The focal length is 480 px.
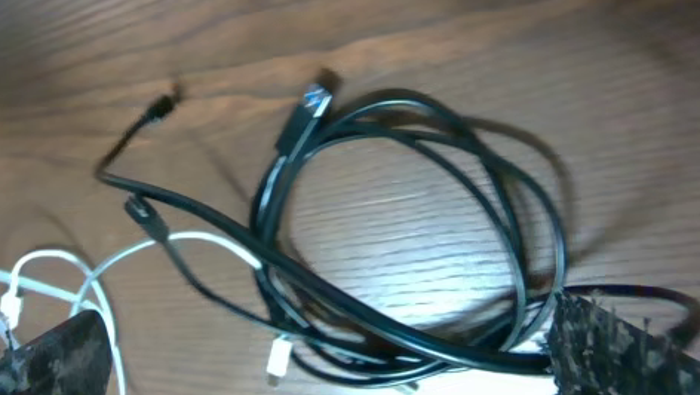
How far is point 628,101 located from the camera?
19.3 cm

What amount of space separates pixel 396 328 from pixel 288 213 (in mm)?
80

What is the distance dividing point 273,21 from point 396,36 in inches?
2.56

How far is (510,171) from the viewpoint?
211 mm

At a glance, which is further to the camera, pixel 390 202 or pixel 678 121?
pixel 390 202

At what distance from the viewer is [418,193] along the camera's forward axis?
22.9 centimetres

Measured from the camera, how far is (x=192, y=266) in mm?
285

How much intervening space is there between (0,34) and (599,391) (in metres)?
0.39

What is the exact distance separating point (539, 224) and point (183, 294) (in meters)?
0.21

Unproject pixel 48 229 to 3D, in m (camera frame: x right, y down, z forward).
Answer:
(-0.215, 0.023, 0.328)

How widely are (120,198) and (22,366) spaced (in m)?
0.24

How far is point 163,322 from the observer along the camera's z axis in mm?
302

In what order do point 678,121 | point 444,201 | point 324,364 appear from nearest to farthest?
point 678,121 → point 444,201 → point 324,364

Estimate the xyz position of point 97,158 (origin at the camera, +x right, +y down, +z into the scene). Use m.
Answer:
(-0.164, -0.025, 0.299)

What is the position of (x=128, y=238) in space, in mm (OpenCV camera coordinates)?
(-143, 26, 301)

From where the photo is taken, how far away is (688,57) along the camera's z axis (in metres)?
0.18

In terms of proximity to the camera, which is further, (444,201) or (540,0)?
(444,201)

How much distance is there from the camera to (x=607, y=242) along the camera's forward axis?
20.4 centimetres

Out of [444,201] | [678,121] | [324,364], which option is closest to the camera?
[678,121]

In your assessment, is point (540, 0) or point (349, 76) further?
point (349, 76)

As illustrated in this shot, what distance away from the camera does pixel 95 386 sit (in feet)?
0.31

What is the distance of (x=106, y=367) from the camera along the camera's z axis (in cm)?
9.9

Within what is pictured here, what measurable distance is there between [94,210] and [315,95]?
17.9cm
